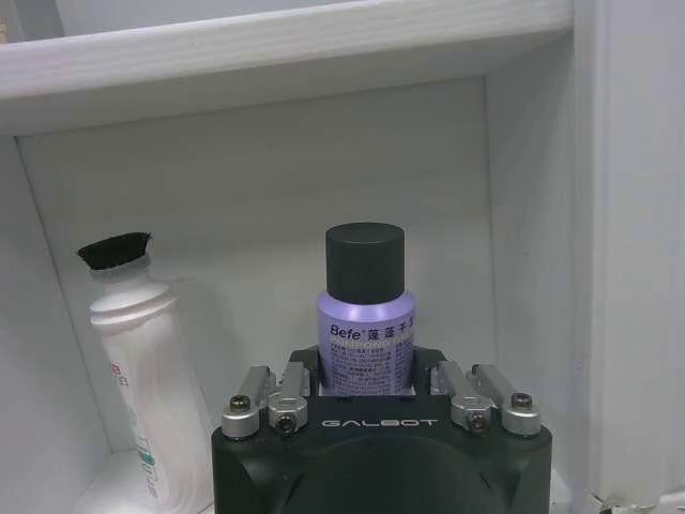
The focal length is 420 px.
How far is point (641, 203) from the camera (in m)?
0.141
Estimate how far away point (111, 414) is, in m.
0.264
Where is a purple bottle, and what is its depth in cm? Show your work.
Position in the image: (365, 305)
Edge pixels: (318, 309), (413, 309)
Apparent size = 413 - 318 = 95 px
Actual size ~ 4.2 cm
Depth = focal length * actual size / apparent size = 420 * 4.2 / 95 = 18.6 cm
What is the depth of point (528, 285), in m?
0.213
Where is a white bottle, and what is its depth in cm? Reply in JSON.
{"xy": [134, 320], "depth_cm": 18.7}
